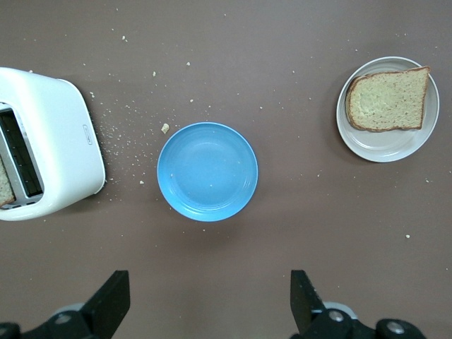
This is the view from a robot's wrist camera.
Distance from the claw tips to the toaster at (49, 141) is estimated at 367 mm.
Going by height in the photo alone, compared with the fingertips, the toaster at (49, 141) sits higher.
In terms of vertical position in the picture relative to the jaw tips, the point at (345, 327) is further down.
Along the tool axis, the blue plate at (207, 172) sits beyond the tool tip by 397 mm.
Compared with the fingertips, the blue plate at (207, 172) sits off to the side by 33 mm left.
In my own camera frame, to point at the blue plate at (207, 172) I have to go up.
